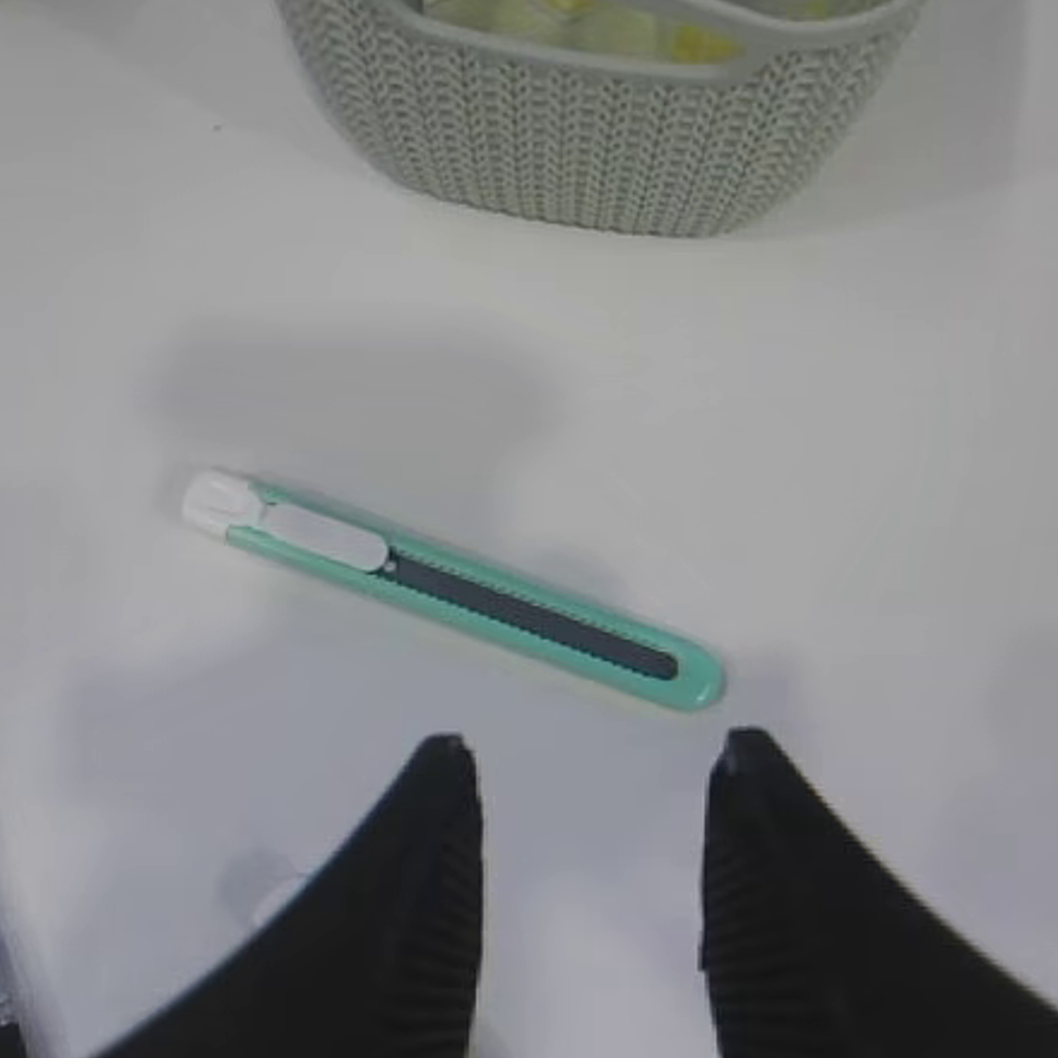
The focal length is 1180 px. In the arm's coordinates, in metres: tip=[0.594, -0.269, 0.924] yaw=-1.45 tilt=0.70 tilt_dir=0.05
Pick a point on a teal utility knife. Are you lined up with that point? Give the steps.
Teal utility knife: pixel (323, 539)
Where the gripper would land if lowered straight down: (536, 812)
Error right in the picture ≈ -0.048 m
Error up in the picture ≈ 0.060 m
Picture right, in the arm's axes = (cos(yaw), sin(yaw)) = (cos(-1.45), sin(-1.45)) = (0.121, -0.993)
Picture up, in the arm's axes = (-sin(yaw), cos(yaw)) = (0.993, 0.121)
Move = error right * picture right + error up * picture up = -0.048 * (0.121, -0.993) + 0.060 * (0.993, 0.121) = (0.054, 0.055) m
Target = tip + move = (0.594, -0.269) + (0.054, 0.055) = (0.648, -0.214) m
Length of the move = sqrt(0.054^2 + 0.055^2) = 0.077 m
Lined up (within 0.02 m)? 0.077 >= 0.02, so no
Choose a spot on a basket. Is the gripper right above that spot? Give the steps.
Basket: pixel (479, 119)
Where the gripper would land if lowered straight down: (536, 812)
Error right in the picture ≈ -0.014 m
Error up in the picture ≈ 0.149 m
Picture right, in the arm's axes = (cos(yaw), sin(yaw)) = (cos(-1.45), sin(-1.45)) = (0.121, -0.993)
Picture up, in the arm's axes = (-sin(yaw), cos(yaw)) = (0.993, 0.121)
Move = error right * picture right + error up * picture up = -0.014 * (0.121, -0.993) + 0.149 * (0.993, 0.121) = (0.146, 0.032) m
Target = tip + move = (0.594, -0.269) + (0.146, 0.032) = (0.740, -0.237) m
Length of the move = sqrt(0.146^2 + 0.032^2) = 0.149 m
Lined up (within 0.02 m)? 0.149 >= 0.02, so no
